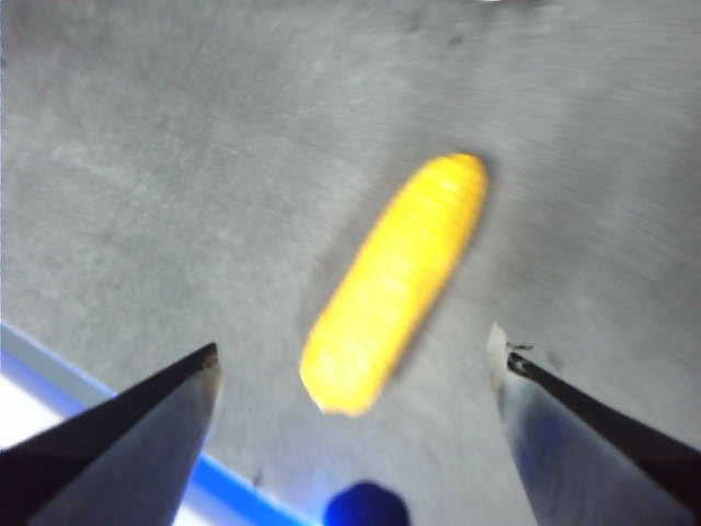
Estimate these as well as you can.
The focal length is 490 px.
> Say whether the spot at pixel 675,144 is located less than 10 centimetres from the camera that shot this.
No
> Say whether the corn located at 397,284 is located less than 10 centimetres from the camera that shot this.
No
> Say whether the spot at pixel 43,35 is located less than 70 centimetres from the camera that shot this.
Yes
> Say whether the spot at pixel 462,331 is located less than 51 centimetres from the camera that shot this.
Yes
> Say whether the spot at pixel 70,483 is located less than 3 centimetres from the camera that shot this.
No
